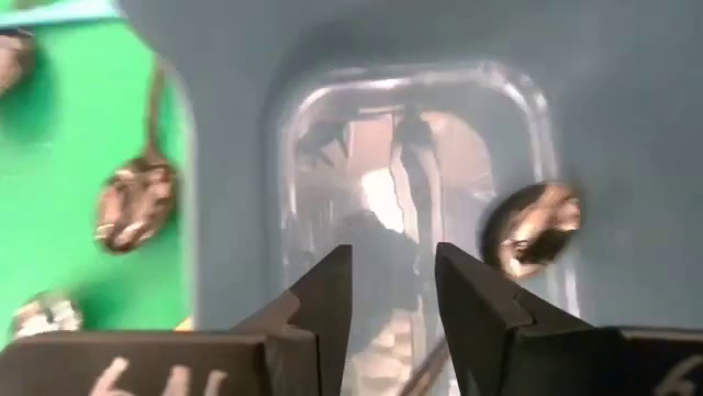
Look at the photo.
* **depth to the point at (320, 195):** 19.6 cm.
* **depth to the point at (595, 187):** 16.9 cm.
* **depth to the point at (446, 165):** 19.8 cm.
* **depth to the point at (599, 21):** 14.0 cm.
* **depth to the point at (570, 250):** 18.7 cm.
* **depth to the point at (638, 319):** 15.4 cm.
